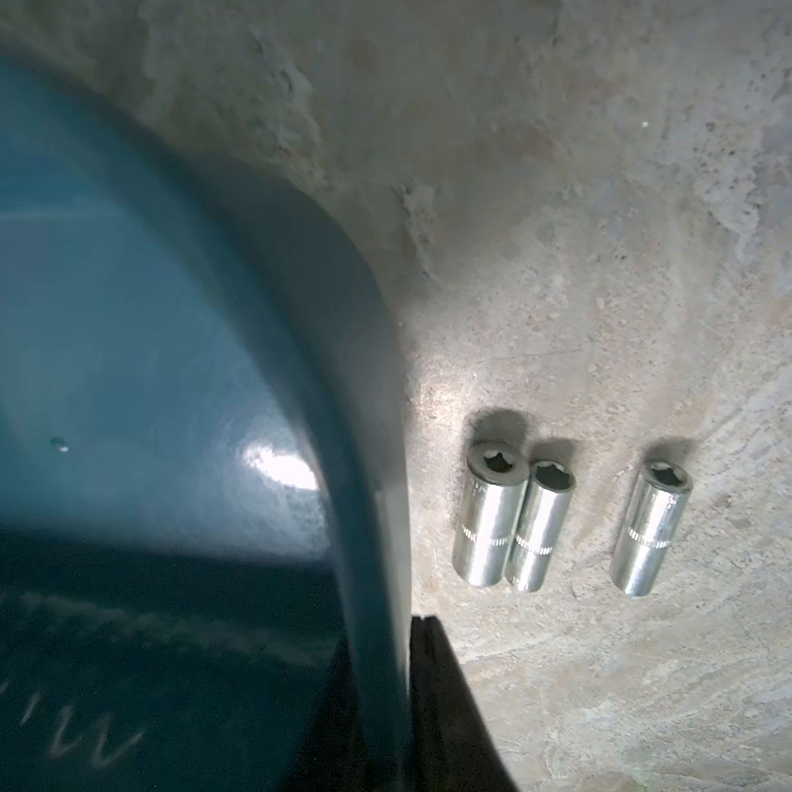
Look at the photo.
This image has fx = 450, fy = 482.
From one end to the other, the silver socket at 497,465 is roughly 5.2 cm.
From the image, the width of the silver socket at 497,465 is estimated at 1.8 cm.
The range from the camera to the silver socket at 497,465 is 14.7 cm.
